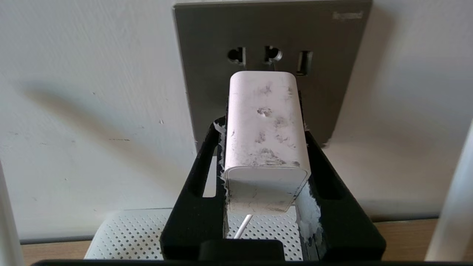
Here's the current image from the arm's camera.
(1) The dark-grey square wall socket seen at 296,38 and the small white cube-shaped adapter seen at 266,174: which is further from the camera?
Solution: the dark-grey square wall socket
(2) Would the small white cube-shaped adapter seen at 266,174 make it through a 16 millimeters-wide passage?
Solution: nope
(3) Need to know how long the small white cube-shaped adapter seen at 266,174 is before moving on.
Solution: 63 millimeters
